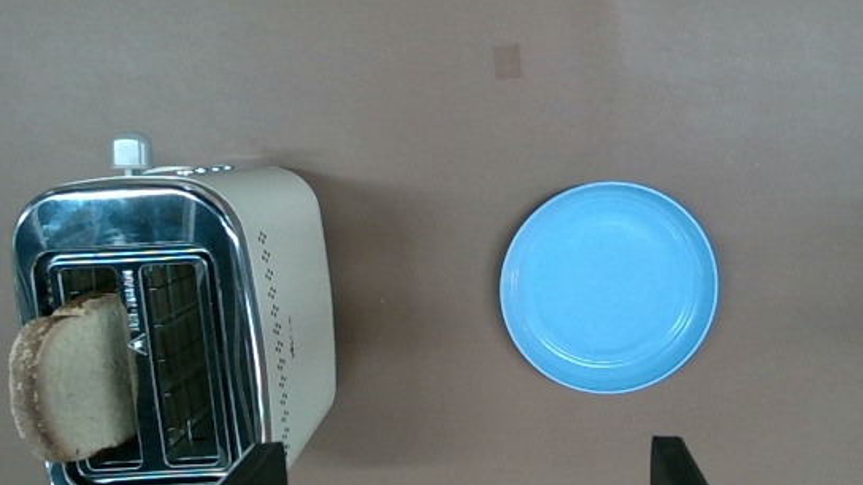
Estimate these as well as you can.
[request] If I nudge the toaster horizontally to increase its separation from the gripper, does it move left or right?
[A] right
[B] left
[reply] B
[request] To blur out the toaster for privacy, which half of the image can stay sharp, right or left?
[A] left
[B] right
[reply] B
